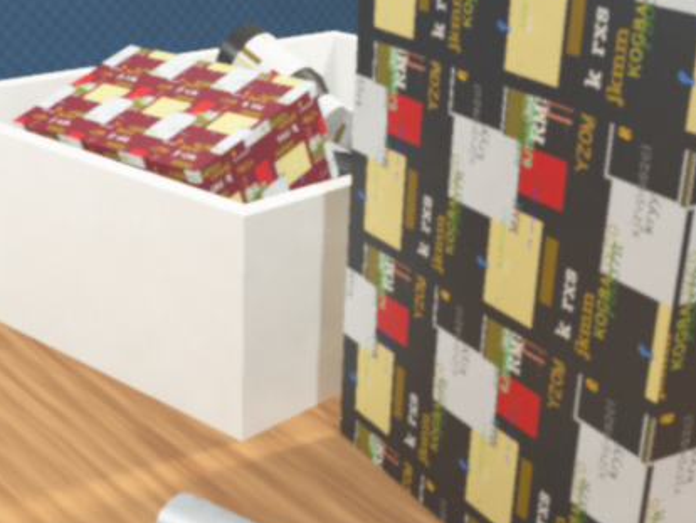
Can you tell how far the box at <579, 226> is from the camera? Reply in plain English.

The distance from the camera to the box at <579, 226> is 42.2 centimeters.

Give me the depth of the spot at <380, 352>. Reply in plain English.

In camera coordinates, the spot at <380, 352> has a depth of 56.0 centimeters.

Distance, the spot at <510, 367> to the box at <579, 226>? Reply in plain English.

Measured in 3D, the distance from the spot at <510, 367> to the box at <579, 226> is 7.6 centimeters.

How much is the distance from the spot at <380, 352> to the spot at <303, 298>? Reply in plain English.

A straight line from the spot at <380, 352> to the spot at <303, 298> would be 6.4 centimeters long.

